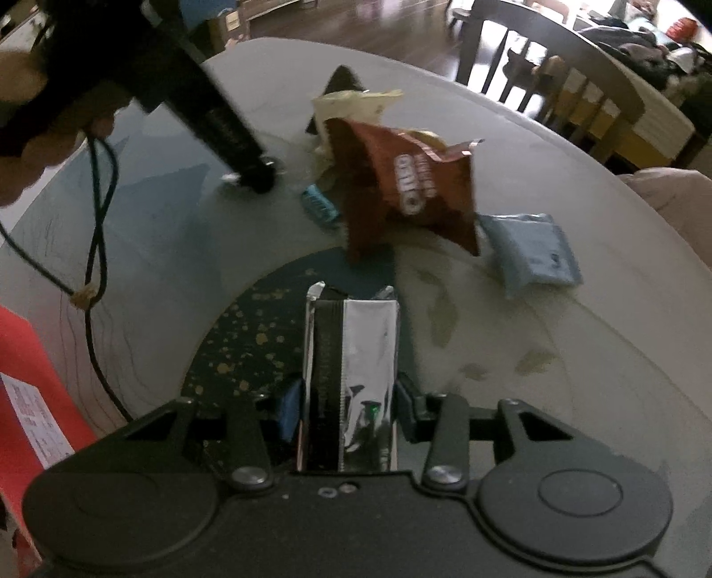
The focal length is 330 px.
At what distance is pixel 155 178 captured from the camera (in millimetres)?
232

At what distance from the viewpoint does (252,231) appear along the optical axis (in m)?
0.211

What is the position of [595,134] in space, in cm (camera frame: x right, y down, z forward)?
(116.3, -81.6, 111.1)

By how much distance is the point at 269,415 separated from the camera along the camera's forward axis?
0.305 ft

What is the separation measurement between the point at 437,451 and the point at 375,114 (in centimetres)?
20.5

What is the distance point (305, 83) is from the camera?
278mm

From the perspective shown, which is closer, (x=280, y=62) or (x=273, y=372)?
(x=273, y=372)

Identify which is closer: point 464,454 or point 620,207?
point 464,454

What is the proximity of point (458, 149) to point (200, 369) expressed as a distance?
0.204 meters

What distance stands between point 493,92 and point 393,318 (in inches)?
76.37

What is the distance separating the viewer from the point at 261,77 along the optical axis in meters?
0.285

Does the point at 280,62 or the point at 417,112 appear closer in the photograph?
the point at 417,112

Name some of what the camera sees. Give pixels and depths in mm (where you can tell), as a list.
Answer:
- red box (26,401)
- long silver snack packet (366,347): 122 mm
- dark gold-speckled mat (248,338): 185 mm

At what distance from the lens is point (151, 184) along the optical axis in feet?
0.753

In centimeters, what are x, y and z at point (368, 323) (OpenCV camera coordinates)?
(0.6, 0.7, 12.4)

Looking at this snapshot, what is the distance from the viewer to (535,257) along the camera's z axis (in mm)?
187

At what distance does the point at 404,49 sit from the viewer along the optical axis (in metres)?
1.591

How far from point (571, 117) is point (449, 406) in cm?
173.8
